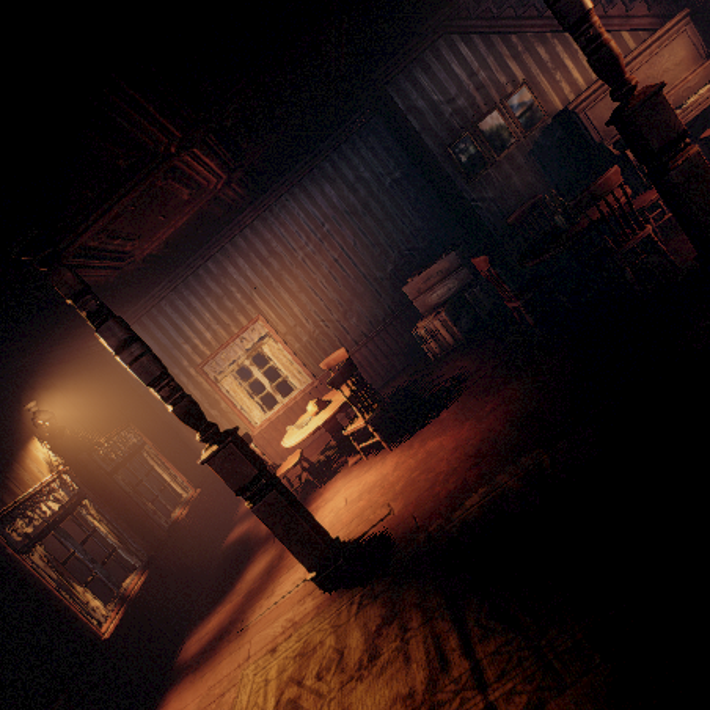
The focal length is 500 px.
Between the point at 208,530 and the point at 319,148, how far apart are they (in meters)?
6.60

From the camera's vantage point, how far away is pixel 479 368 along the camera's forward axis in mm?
6583

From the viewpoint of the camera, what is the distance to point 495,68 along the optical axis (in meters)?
7.49

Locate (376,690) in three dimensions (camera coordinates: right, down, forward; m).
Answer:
(0.13, 2.06, 3.03)

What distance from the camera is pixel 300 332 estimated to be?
9.25 m

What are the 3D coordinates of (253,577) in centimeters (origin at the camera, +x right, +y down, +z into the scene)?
(-122, 267, 595)

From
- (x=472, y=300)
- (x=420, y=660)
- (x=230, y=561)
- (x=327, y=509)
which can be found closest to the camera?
(x=420, y=660)

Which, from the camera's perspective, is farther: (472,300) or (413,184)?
(413,184)

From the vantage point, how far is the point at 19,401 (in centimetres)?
644

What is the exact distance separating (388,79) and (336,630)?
708cm

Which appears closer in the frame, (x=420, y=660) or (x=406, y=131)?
(x=420, y=660)

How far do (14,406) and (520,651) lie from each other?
6437 millimetres

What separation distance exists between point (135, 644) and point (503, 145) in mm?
8073

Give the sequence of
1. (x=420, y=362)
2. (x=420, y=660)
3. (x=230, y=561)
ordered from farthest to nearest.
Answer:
(x=420, y=362) → (x=230, y=561) → (x=420, y=660)

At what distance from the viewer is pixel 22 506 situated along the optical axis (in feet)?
17.3

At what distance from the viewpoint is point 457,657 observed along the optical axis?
9.23 ft

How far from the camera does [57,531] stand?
5504 mm

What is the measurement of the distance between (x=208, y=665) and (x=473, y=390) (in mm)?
4100

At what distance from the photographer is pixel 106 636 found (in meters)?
4.91

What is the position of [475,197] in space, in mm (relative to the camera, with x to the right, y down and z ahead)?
(1830, -2413, 7766)

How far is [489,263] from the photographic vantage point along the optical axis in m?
5.82

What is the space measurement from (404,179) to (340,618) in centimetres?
724
